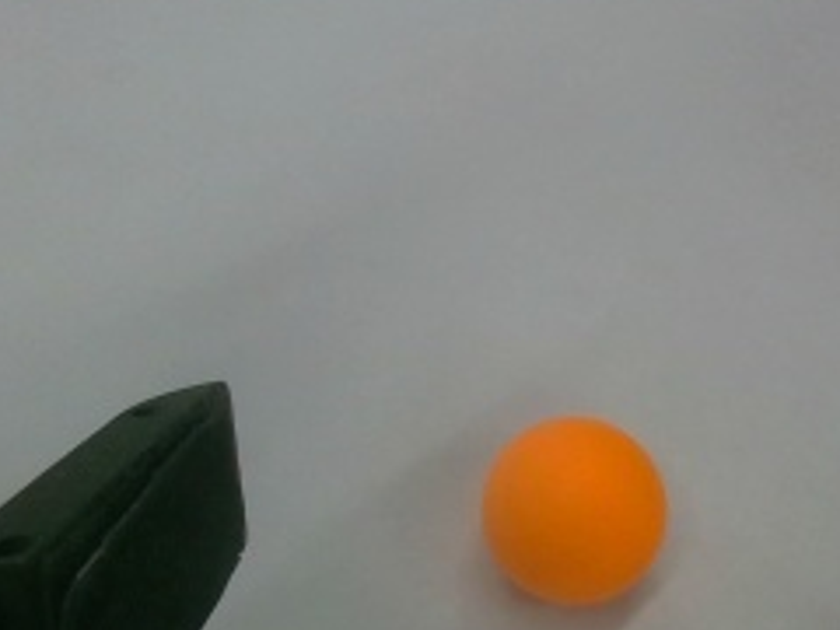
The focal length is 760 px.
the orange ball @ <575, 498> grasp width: 3.8 centimetres
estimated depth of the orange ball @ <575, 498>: 15.1 centimetres
